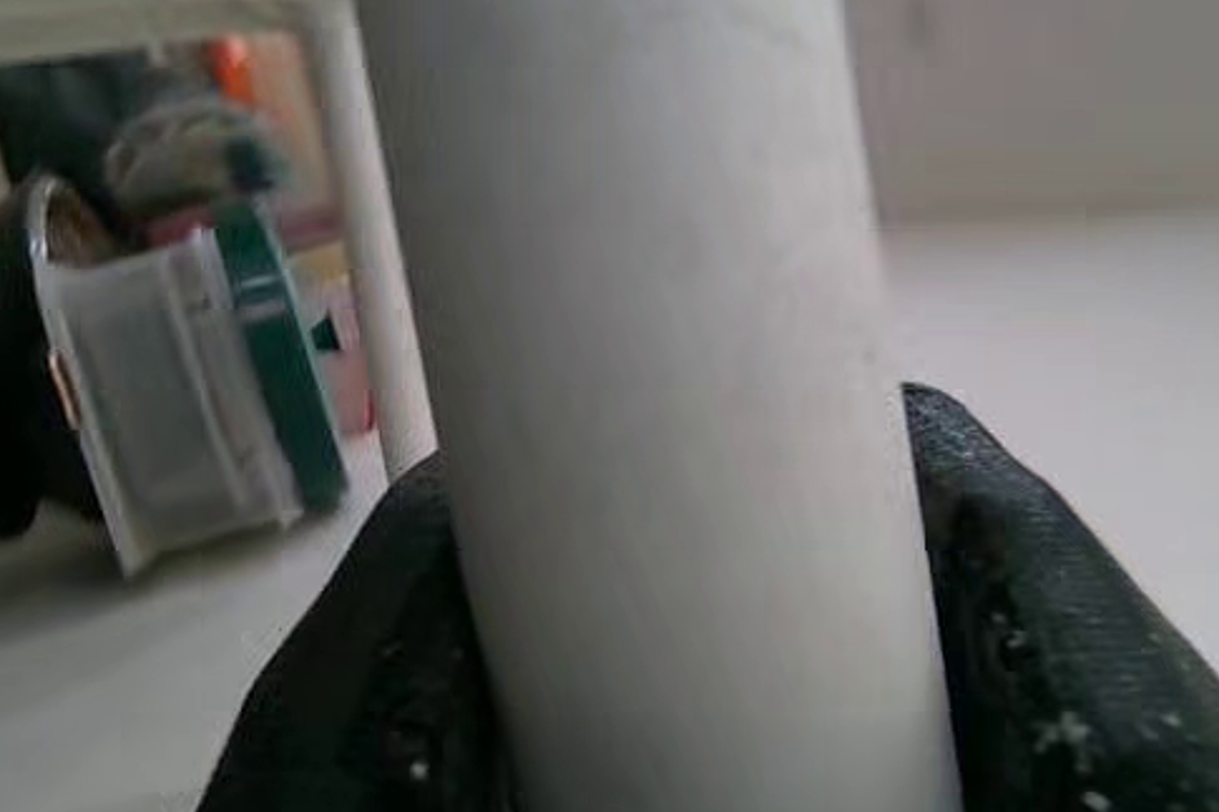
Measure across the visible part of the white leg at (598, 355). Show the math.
Real size ~ 2.9 cm
Edges: (433, 383), (882, 308)
Size in the image = sqrt((882 - 433)**2 + (383 - 308)**2) = 455 px
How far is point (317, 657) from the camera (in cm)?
6.2
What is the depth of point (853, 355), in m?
0.062
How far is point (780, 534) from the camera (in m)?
0.060
